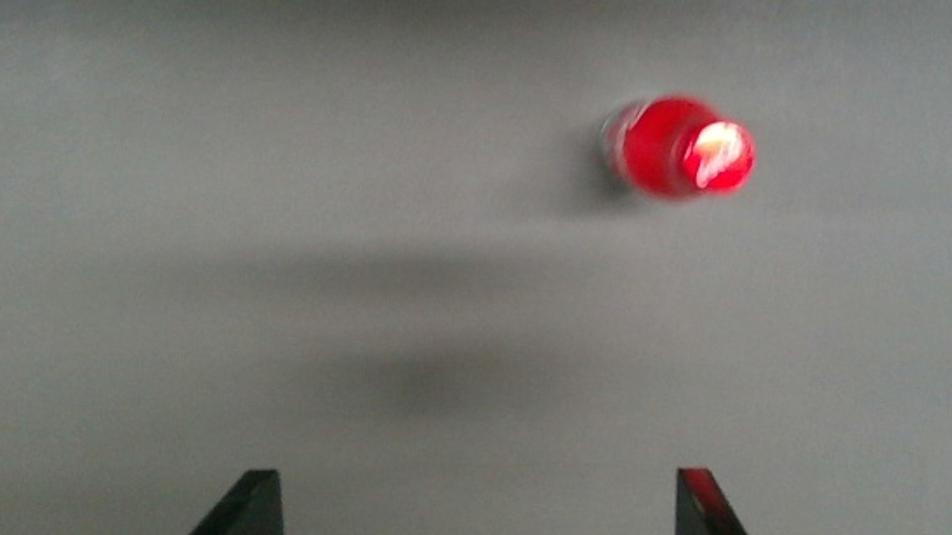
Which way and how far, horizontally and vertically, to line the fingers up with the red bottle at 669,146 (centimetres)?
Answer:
Approximately 7.3 cm to the right and 8.0 cm up.
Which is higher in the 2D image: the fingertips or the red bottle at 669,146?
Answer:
The red bottle at 669,146 is higher in the 2D image.
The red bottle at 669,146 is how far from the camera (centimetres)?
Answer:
I'd say 27.5 cm.
